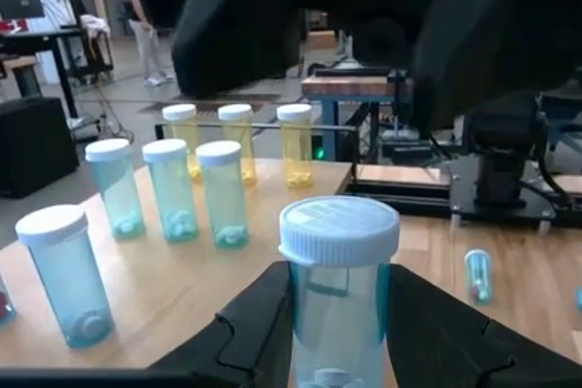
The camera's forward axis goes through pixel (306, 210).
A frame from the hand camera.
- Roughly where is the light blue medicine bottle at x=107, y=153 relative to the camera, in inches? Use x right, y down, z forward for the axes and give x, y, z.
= (-4.7, -1.4, 10.4)
